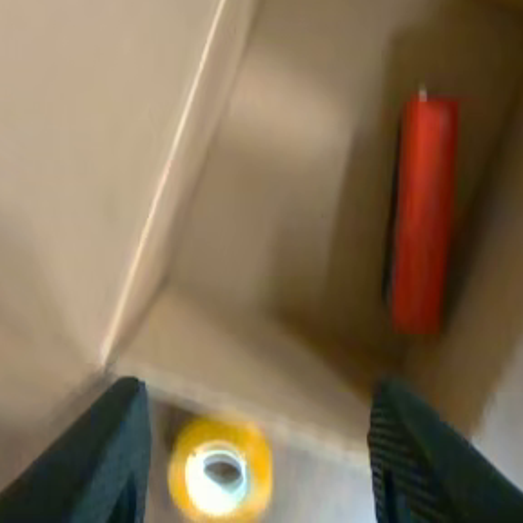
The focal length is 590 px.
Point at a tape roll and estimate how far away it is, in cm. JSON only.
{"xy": [222, 456], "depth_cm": 30.6}
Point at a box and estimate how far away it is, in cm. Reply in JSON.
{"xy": [93, 204], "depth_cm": 19.9}
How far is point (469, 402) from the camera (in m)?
0.214
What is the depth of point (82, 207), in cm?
20.0
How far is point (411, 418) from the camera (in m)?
0.076
